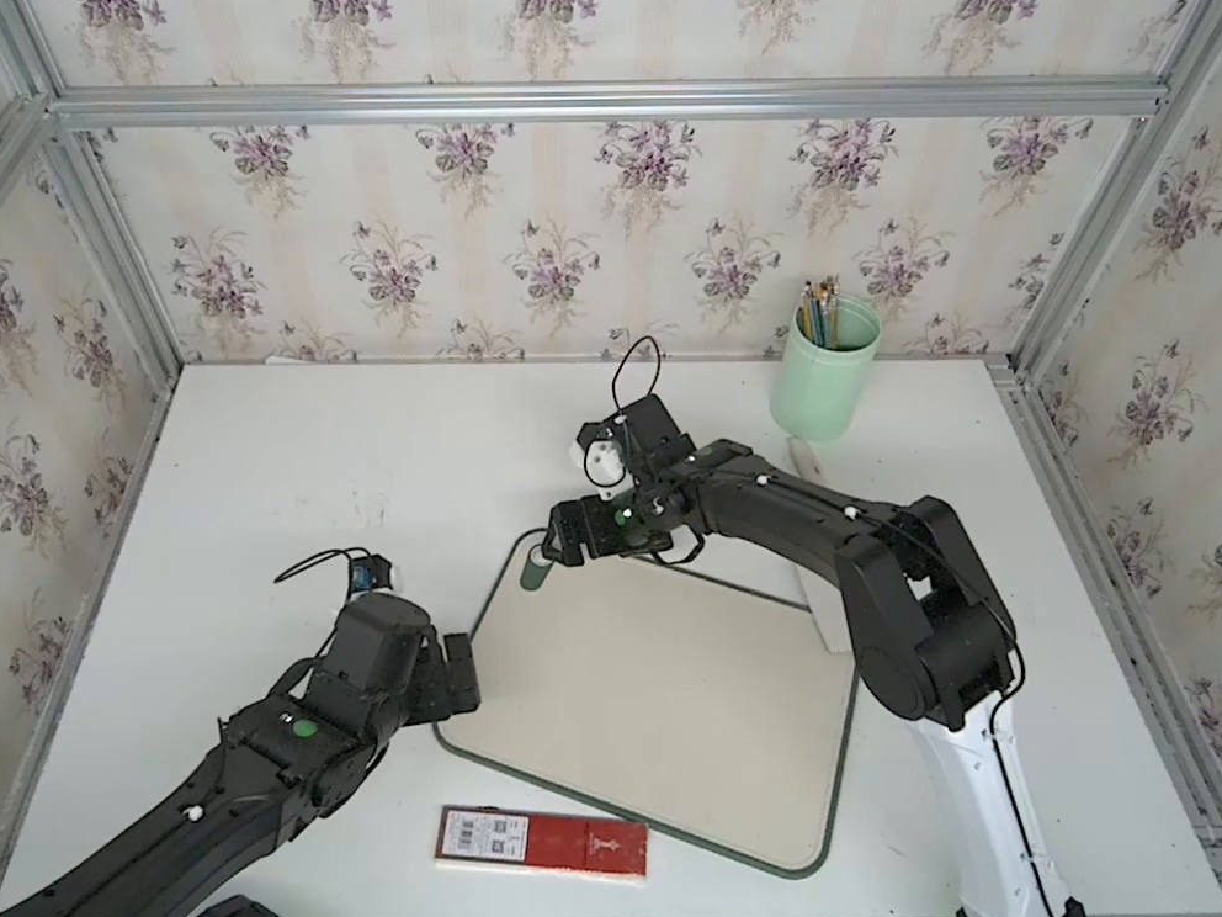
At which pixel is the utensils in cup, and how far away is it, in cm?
(819, 302), 105.0 cm
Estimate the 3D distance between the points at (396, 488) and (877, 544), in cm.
63.8
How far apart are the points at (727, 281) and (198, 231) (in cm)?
67.9
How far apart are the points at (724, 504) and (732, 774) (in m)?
0.300
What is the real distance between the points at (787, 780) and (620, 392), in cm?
40.3
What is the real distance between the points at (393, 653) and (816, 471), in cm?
62.6
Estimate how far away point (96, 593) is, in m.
1.038
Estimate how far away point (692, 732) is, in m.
0.892
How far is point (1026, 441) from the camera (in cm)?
116.8
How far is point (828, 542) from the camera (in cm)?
62.7
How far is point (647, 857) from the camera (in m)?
0.817
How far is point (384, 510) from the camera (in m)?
1.076
